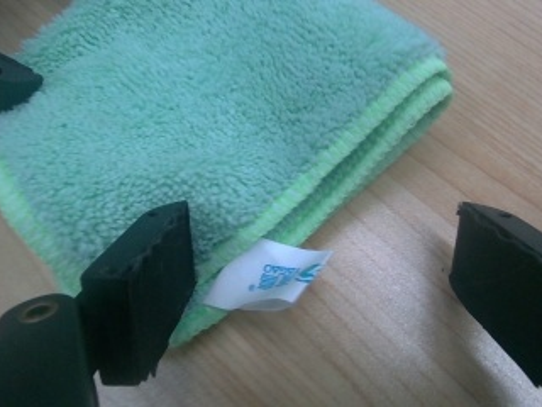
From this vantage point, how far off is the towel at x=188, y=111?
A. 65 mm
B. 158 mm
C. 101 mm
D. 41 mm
C.
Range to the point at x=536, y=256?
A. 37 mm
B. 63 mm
B.
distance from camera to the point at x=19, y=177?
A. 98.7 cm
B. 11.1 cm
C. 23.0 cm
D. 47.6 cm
B.
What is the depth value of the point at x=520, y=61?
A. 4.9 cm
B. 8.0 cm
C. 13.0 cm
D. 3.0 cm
C.
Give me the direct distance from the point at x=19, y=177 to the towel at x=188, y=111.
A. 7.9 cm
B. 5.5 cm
B.
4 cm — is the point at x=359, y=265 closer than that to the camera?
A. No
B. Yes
A.
